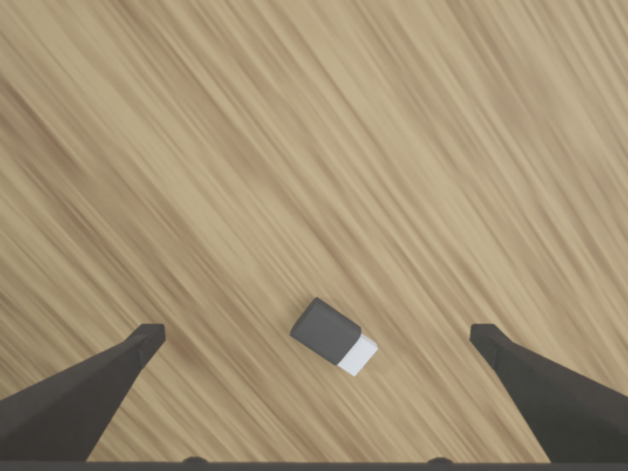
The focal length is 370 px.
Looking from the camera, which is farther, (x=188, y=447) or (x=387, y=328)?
(x=188, y=447)

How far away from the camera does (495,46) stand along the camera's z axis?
0.177m

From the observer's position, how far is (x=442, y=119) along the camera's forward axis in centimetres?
18.4

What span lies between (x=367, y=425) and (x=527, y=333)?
4.22 inches

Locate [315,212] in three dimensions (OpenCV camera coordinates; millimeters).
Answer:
(1, -12, 196)

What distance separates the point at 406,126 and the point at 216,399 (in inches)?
7.45

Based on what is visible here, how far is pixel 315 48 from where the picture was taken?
0.587 ft

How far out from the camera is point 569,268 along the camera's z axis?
200 mm

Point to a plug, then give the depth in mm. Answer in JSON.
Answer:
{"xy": [333, 337], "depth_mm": 198}

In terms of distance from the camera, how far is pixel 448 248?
0.652 feet

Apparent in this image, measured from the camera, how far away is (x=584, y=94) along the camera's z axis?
7.11 inches

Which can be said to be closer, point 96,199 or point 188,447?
point 96,199

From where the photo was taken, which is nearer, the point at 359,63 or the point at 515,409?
the point at 359,63

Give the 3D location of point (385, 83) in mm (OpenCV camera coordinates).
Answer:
(35, -75, 181)

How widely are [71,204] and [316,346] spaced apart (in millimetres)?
152

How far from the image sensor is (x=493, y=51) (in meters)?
0.177

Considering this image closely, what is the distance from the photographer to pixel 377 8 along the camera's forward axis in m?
0.174

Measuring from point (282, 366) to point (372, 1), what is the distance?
197mm
